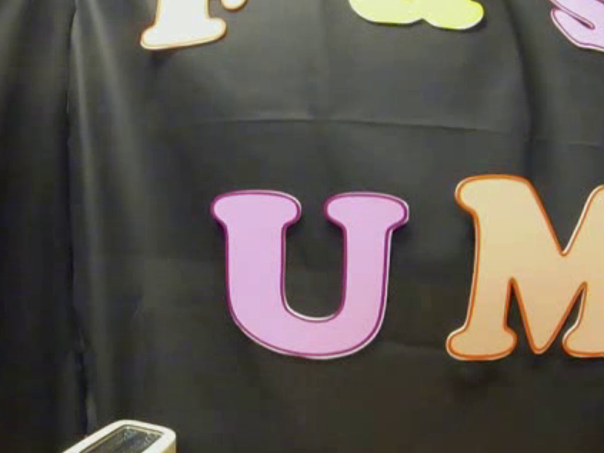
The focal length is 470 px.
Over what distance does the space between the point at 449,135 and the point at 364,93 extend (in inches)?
6.02

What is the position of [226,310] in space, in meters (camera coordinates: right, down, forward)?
(-0.123, 0.158, 0.734)

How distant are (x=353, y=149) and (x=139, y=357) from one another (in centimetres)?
55.2

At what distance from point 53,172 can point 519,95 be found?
852 mm

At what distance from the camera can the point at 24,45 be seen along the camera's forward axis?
706 mm

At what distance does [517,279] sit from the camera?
66.1 centimetres

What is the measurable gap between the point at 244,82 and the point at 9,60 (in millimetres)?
432

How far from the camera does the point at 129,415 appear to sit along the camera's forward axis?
2.441ft

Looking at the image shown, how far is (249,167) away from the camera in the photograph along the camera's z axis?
74.7 cm

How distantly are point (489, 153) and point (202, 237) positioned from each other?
50.3cm

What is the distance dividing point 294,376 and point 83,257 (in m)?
0.464

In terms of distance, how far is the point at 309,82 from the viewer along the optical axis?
2.437 feet

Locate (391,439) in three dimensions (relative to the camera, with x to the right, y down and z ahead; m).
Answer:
(0.172, 0.384, 0.677)

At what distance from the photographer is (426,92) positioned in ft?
2.331

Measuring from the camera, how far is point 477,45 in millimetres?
705

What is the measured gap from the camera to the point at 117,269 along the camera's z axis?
771 millimetres

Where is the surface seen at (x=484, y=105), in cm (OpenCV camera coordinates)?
(31.3, -23.0, 69.5)

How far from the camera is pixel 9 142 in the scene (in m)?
0.651
